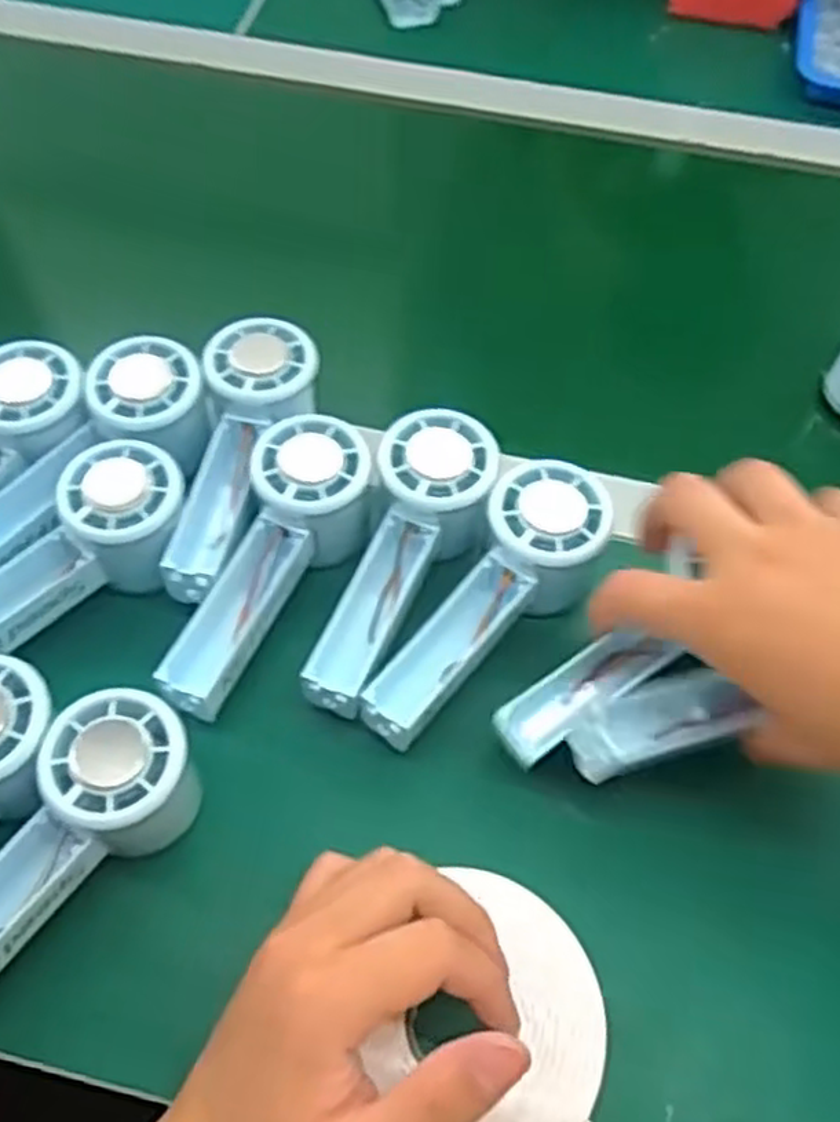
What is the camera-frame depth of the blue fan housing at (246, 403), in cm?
46.9
